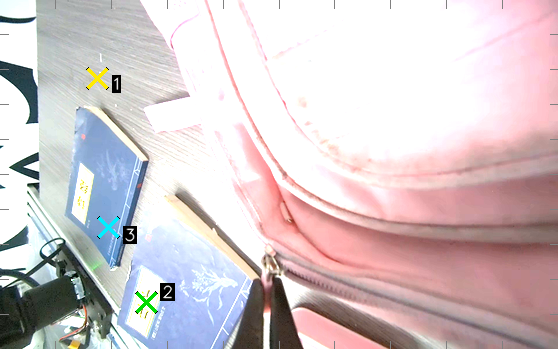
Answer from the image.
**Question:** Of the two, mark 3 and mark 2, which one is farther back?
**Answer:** Mark 3

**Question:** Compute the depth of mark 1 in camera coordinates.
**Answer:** 27.7 cm

